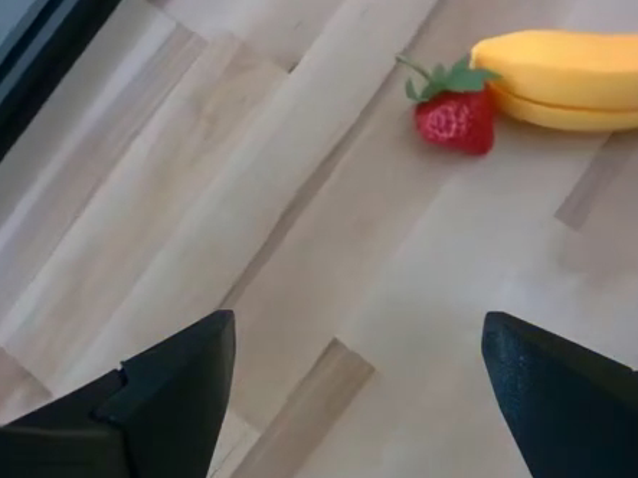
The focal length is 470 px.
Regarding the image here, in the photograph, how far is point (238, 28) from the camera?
0.226 meters

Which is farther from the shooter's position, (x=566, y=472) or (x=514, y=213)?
(x=514, y=213)

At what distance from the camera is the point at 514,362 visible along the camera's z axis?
3.57 inches

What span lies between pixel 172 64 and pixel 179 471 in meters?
0.203

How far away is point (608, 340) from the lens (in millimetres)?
187

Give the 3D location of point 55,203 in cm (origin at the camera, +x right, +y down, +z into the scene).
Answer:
(-12.9, -1.7, 22.6)

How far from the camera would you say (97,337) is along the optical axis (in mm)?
215

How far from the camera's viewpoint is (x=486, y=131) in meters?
0.187

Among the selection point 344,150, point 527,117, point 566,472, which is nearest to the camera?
point 566,472

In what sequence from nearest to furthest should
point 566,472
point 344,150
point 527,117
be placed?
1. point 566,472
2. point 527,117
3. point 344,150

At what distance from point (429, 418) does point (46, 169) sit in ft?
0.703

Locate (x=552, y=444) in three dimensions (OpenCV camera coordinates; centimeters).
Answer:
(4.0, 3.5, 7.9)

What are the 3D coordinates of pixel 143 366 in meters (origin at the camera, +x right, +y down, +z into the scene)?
(-0.028, 0.021, 0.074)

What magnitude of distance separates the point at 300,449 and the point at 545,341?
14.1 cm

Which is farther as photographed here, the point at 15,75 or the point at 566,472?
the point at 15,75

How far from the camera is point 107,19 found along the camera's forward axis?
235 mm

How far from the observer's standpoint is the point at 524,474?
0.185 metres

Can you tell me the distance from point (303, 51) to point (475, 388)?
0.169m

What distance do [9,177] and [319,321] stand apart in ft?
0.560

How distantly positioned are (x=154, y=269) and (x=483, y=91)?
160 millimetres

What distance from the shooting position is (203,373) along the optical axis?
0.083m

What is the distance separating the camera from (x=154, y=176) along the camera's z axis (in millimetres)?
221
